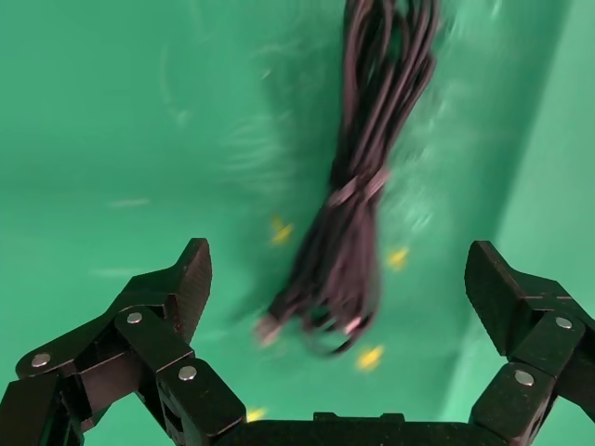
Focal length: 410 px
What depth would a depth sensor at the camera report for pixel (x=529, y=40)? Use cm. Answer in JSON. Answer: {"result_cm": 18}
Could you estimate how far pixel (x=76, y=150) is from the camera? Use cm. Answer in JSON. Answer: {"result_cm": 22}
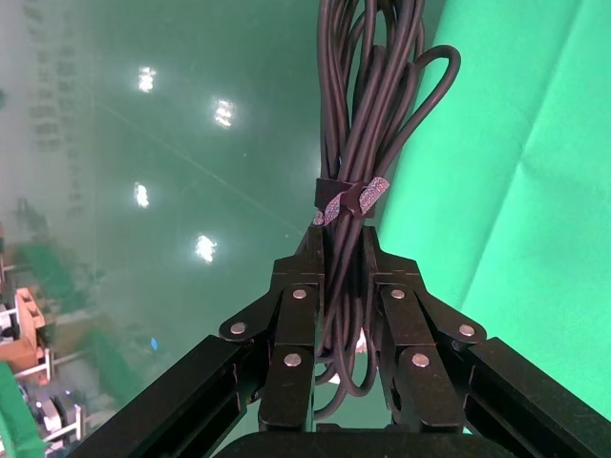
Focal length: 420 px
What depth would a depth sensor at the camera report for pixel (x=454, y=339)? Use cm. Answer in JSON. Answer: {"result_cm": 10}
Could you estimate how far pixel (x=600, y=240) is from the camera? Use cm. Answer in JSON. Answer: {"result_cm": 33}
